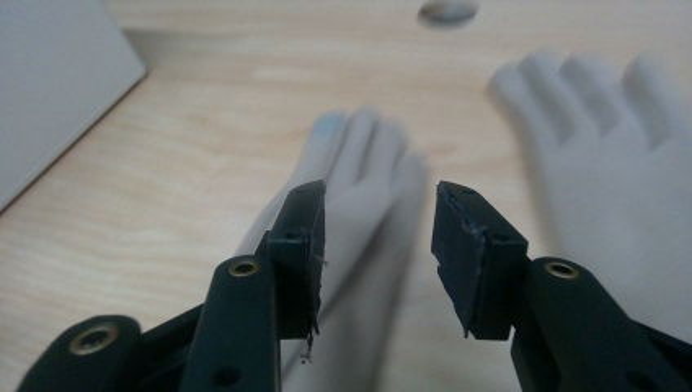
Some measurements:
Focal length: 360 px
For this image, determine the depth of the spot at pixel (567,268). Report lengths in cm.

Depth: 7.1cm.

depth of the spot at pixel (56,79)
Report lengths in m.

Approximately 0.239m.

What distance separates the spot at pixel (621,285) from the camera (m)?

I'd say 0.144m.

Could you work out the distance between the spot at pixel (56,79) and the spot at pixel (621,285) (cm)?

My estimate is 34.3cm.

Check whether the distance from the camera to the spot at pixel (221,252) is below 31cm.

Yes.

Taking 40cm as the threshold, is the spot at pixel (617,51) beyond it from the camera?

No.

